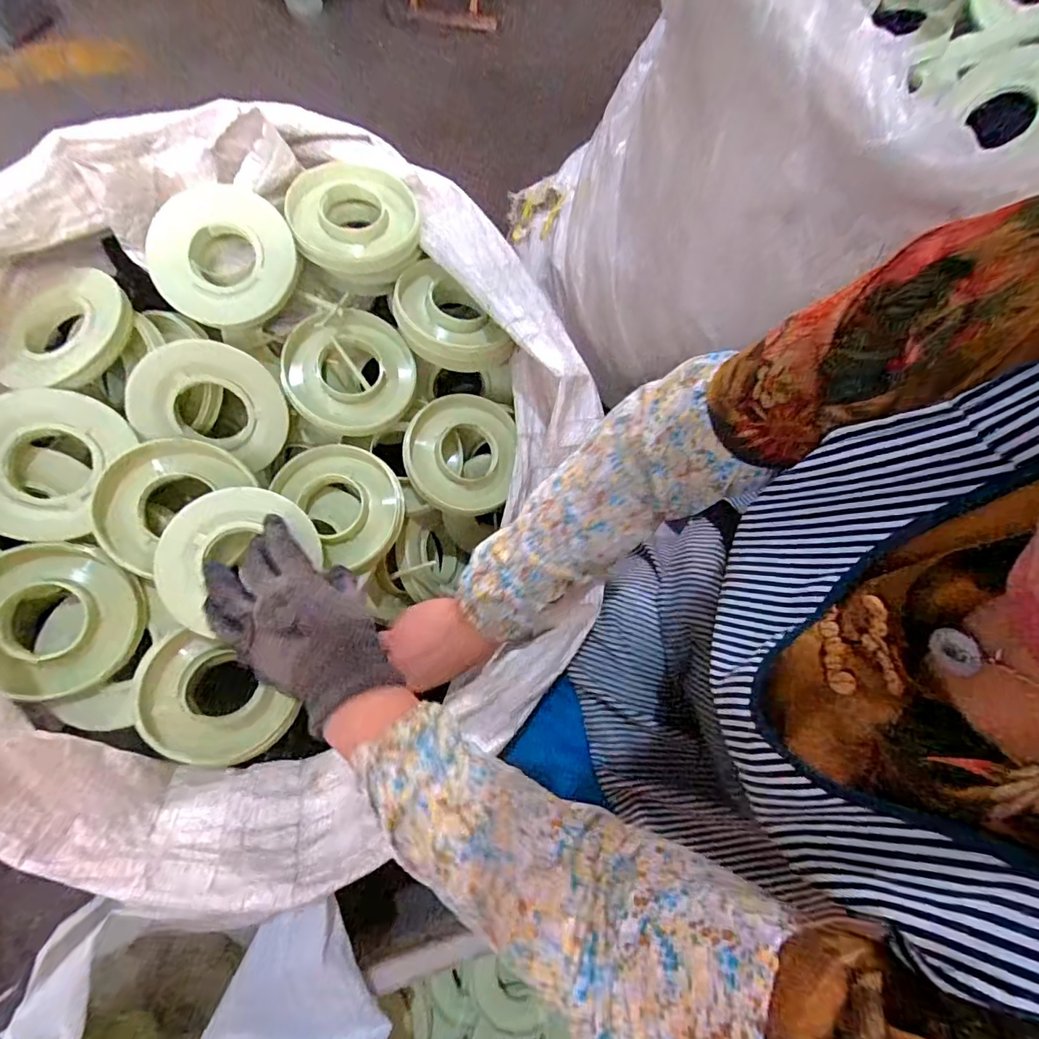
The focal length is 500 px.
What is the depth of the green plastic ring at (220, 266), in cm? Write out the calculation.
Opposite edges: (144, 259), (299, 259)
Physical size ≈ 15.1 cm
Apparent size = 299 − 144 = 155 px
Depth = focal length × physical size ÷ apparent size = 500 × 15.1 ÷ 155 = 48.7 cm
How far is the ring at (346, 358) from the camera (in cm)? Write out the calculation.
Opposite edges: (280, 372), (417, 372)
Physical size ≈ 14.6 cm
Apparent size = 417 − 280 = 137 px
Depth = focal length × physical size ÷ apparent size = 500 × 14.6 ÷ 137 = 53.3 cm
